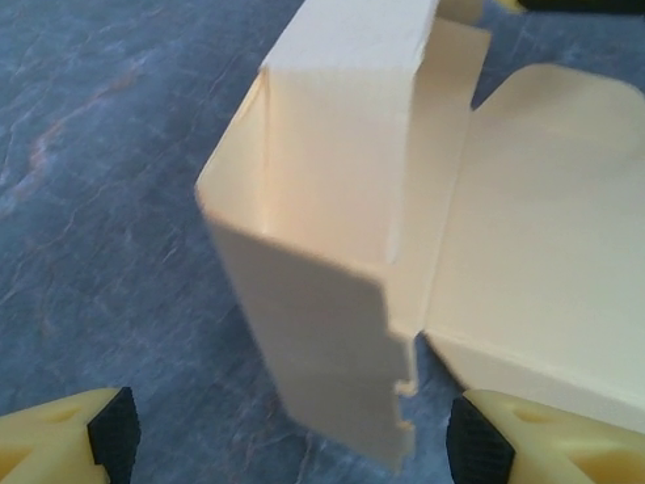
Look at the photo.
Q1. Estimate how far the spot at pixel 108,4 lies from the spot at pixel 324,413 in the physical scene. In centimeters, please.
A1. The spot at pixel 324,413 and the spot at pixel 108,4 are 27.4 cm apart.

Q2. Depth estimate for the spot at pixel 324,413, please. In centimeters, please.
A2. Along the camera's viewing axis, the spot at pixel 324,413 is 15.0 cm out.

Q3. What's the depth of the spot at pixel 416,249 in this frame in centimeters?
A3. The spot at pixel 416,249 lies at roughly 21.9 cm from the camera.

Q4. Along the viewing direction, how far away is the spot at pixel 605,133 in centimeters?
A4. Measured from the camera, the spot at pixel 605,133 is 28.0 cm away.

